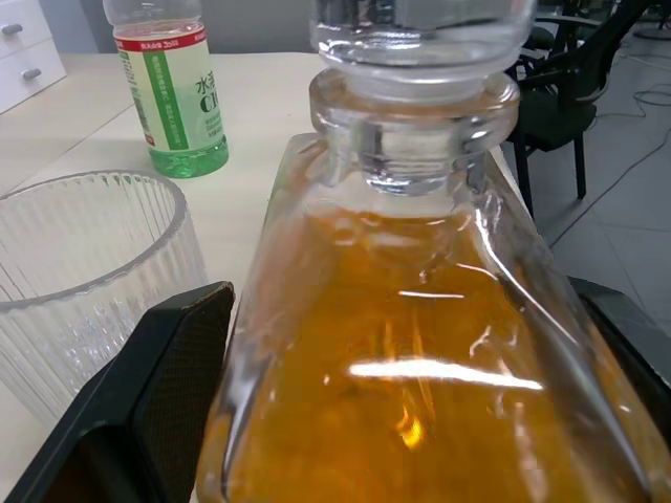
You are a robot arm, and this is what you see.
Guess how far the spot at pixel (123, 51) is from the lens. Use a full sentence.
The spot at pixel (123, 51) appears at a camera distance of 29.2 centimetres.
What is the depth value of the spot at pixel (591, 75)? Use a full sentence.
The range from the camera to the spot at pixel (591, 75) is 111.7 centimetres.
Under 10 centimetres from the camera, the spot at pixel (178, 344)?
Yes
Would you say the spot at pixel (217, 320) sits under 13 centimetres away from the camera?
Yes
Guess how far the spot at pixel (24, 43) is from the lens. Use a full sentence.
The depth of the spot at pixel (24, 43) is 49.4 centimetres.
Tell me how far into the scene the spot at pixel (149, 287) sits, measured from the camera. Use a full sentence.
The spot at pixel (149, 287) appears at a camera distance of 11.5 centimetres.
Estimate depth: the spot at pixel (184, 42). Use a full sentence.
The picture puts the spot at pixel (184, 42) at a depth of 28.8 centimetres.
